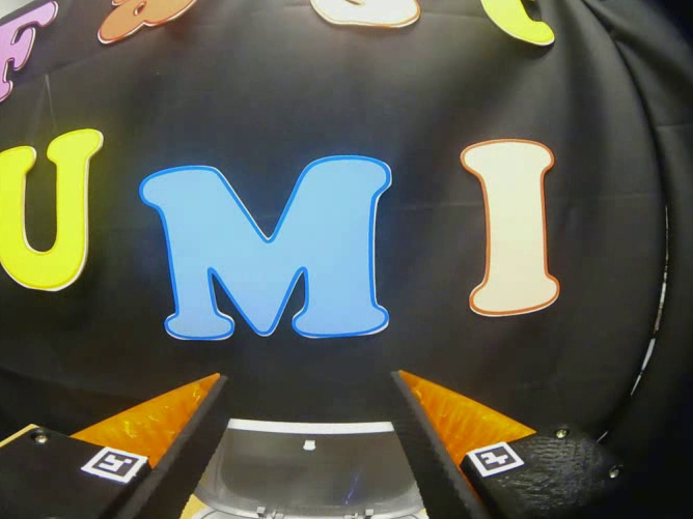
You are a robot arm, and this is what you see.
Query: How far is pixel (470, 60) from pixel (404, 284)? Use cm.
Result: 40.3
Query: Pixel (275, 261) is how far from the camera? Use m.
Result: 0.424
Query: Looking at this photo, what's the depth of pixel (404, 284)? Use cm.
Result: 44.5
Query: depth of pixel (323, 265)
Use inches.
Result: 17.0
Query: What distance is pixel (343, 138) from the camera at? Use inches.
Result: 16.0
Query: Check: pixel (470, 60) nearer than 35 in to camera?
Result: yes
